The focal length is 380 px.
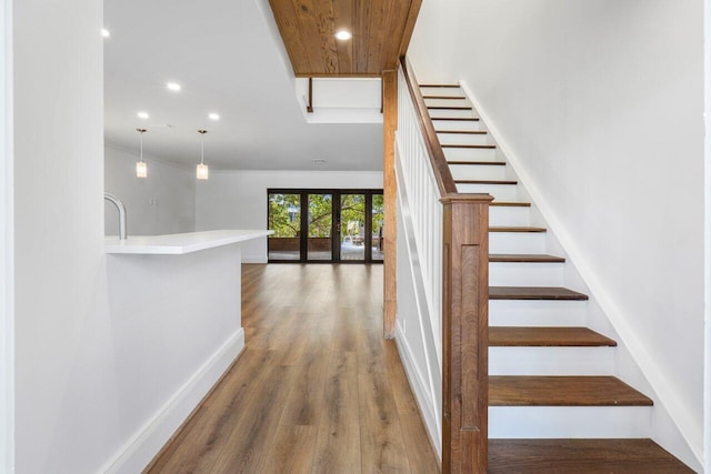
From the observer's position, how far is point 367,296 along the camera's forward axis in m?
5.37

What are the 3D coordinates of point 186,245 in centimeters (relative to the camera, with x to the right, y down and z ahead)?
(-69, 4, 157)

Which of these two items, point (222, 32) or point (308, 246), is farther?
point (308, 246)

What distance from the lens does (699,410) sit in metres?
1.46

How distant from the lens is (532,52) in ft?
9.17

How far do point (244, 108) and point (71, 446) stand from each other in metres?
3.83

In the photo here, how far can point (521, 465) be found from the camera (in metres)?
1.48

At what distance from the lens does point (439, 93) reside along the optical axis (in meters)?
4.62

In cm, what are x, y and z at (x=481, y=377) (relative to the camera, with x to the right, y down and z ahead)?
(45, 51, 138)

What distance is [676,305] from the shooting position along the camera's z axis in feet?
5.10

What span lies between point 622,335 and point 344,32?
8.50 feet

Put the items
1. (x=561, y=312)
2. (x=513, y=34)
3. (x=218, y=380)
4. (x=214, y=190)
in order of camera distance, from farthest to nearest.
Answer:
1. (x=214, y=190)
2. (x=513, y=34)
3. (x=218, y=380)
4. (x=561, y=312)

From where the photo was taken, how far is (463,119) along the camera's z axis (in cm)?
387

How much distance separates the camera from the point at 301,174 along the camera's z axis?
949 cm

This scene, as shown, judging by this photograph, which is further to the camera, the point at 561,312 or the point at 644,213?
the point at 561,312

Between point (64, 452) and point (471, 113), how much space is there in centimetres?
405

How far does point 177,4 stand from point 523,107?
2.49 meters

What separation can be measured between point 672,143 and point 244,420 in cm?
239

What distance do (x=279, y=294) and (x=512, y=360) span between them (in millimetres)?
4078

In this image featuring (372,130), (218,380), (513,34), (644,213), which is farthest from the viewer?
(372,130)

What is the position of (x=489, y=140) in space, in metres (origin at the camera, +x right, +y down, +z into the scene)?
(1.24, -0.90, 3.57)

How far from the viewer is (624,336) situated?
181 centimetres

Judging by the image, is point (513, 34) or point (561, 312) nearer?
point (561, 312)
